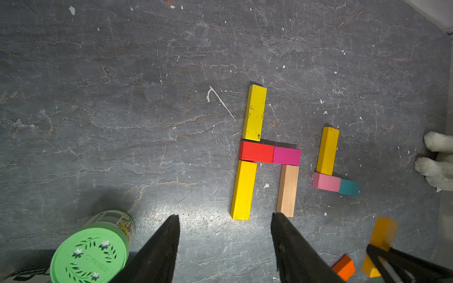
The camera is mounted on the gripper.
gripper to the short pink block located at column 324, row 182: go left or go right? Reply in plain English. Right, as far as I can tell.
fingertips—the orange block located at column 345, row 269 distance? Answer in centimeters. Reply in plain English. 40.0 centimeters, roughly.
left or right of the gripper, the short yellow block located at column 329, row 139? Reply in plain English. Right!
With 10 centimeters more along my pointing direction, would I still be short of the short yellow block located at column 329, row 139? yes
How much approach distance remains between the fingertips and the short pink block located at column 324, row 182? Answer in centimeters. Reply in plain English. 18.0 centimeters more.
